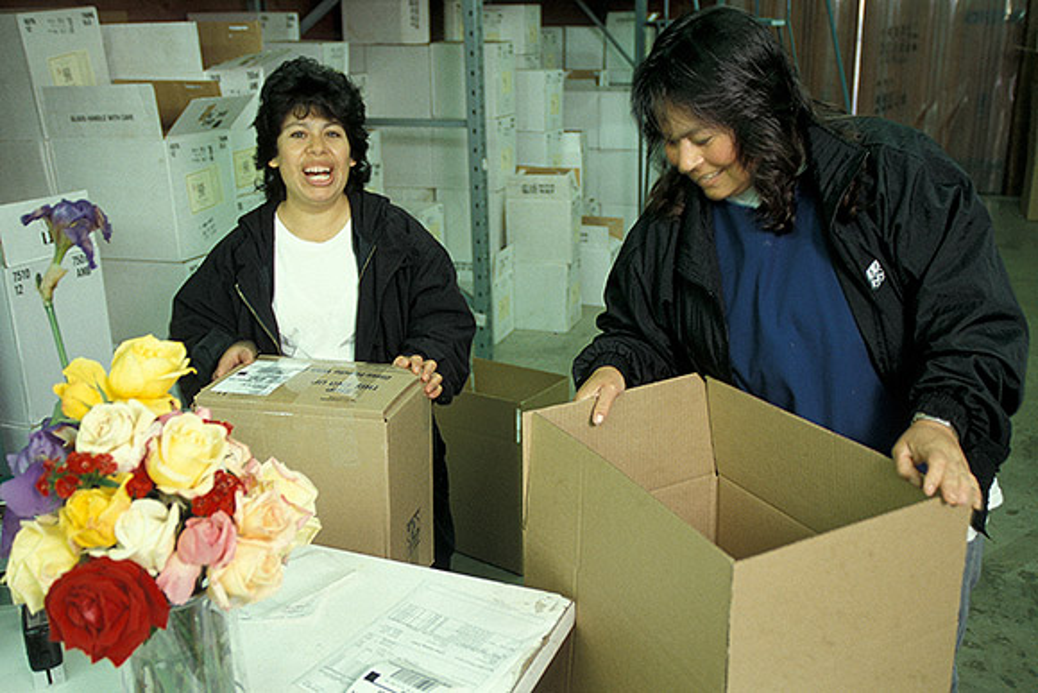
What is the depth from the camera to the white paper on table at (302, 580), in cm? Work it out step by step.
Opposite edges: (257, 621), (336, 551)
Real size parallel to the image plane ≈ 13.0 cm
Size in pixels = sqrt((336 - 257)^2 + (621 - 551)^2) = 106 px
Focal length ≈ 910 px
Depth = focal length * real size / size in pixels = 910 * 13.0 / 106 = 111.6 cm
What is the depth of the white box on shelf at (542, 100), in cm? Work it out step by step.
Opposite edges: (539, 69), (539, 132)
Real size parallel to the image plane ≈ 29.4 cm
Size in pixels = 132 - 69 = 63 px
Depth = focal length * real size / size in pixels = 910 * 29.4 / 63 = 424.7 cm
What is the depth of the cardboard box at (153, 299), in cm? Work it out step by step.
Opposite edges: (103, 261), (201, 261)
Real size parallel to the image plane ≈ 23.8 cm
Size in pixels = 201 - 103 = 98 px
Depth = focal length * real size / size in pixels = 910 * 23.8 / 98 = 221.0 cm
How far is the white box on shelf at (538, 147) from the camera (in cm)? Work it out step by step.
Opposite edges: (515, 149), (560, 149)
Real size parallel to the image plane ≈ 21.7 cm
Size in pixels = 560 - 515 = 45 px
Depth = focal length * real size / size in pixels = 910 * 21.7 / 45 = 438.8 cm
